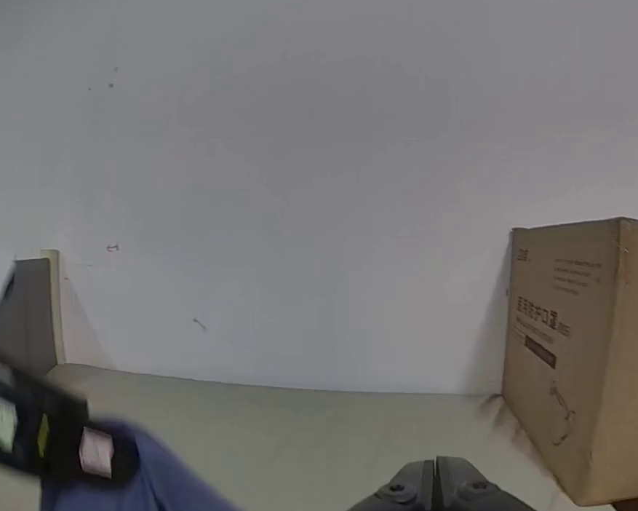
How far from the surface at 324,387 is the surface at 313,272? 34.4cm
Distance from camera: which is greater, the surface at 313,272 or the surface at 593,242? The surface at 313,272
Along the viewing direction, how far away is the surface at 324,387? 120.2cm
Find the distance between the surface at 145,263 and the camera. 128.5cm
